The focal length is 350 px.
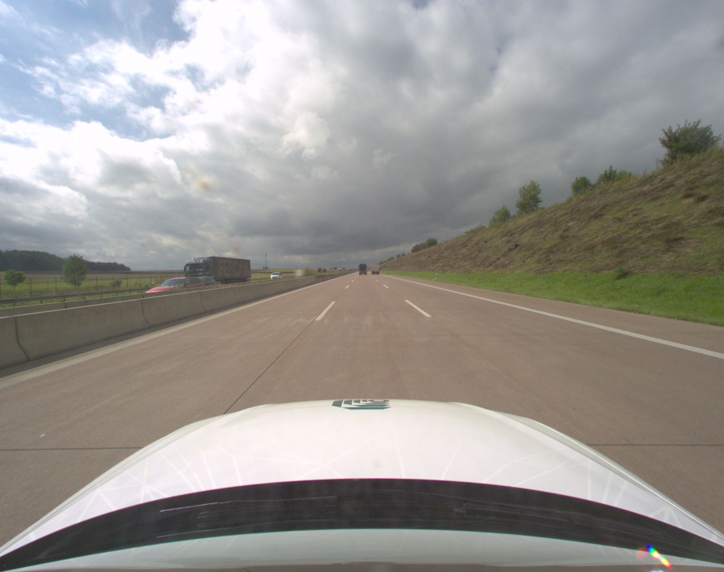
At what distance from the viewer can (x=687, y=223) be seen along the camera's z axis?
19209 millimetres

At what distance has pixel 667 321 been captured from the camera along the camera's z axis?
9565 mm

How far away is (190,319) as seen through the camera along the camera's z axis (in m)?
11.4

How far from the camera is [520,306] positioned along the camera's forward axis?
13562mm

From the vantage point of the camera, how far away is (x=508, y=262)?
121 ft

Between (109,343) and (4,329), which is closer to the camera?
(4,329)

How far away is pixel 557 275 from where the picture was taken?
2478 cm

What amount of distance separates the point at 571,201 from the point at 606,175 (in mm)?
4611

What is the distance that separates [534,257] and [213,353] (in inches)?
1262

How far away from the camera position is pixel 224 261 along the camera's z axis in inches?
1777

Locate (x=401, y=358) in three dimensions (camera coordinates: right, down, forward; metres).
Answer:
(0.66, 1.20, 6.01)

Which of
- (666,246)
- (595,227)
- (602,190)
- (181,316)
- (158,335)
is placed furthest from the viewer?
(602,190)

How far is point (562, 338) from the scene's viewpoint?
24.6ft

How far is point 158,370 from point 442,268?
62.4 metres

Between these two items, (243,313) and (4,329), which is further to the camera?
(243,313)

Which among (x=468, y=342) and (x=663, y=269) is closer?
(x=468, y=342)

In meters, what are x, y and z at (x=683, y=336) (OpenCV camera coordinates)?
(6.83, 1.05, 7.63)

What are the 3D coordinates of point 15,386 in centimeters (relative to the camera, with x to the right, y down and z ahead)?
(-478, 136, 480)

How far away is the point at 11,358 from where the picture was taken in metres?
5.85

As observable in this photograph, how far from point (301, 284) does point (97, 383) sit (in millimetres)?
29257

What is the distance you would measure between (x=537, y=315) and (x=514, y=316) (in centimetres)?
83

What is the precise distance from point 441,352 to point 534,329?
11.8ft

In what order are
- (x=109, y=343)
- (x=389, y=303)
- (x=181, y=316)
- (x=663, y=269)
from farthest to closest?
(x=663, y=269) → (x=389, y=303) → (x=181, y=316) → (x=109, y=343)
